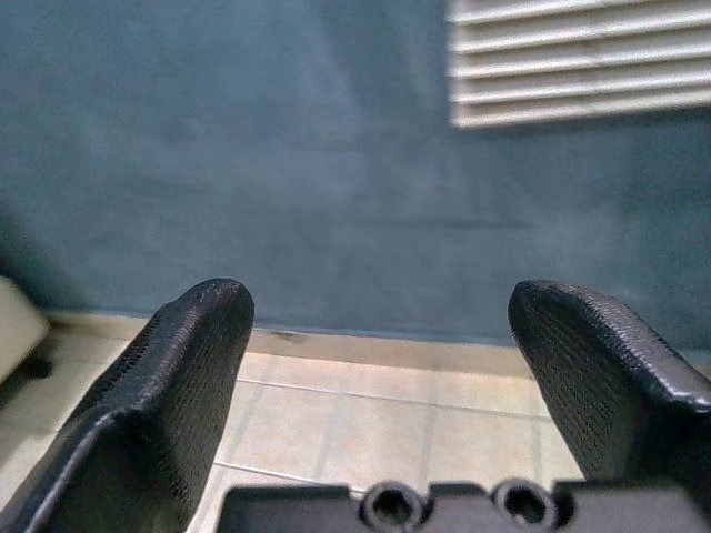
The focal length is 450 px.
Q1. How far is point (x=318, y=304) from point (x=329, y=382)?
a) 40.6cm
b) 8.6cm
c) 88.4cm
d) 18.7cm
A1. d) 18.7cm

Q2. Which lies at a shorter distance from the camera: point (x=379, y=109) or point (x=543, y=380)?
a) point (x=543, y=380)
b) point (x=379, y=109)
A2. a) point (x=543, y=380)

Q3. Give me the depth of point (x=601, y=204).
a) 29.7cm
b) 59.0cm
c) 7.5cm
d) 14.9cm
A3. b) 59.0cm

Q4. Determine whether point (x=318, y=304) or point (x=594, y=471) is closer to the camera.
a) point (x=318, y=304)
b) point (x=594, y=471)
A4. b) point (x=594, y=471)

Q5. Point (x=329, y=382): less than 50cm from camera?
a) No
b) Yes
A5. a) No

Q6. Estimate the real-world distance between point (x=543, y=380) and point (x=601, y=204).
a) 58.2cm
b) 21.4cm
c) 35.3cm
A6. a) 58.2cm

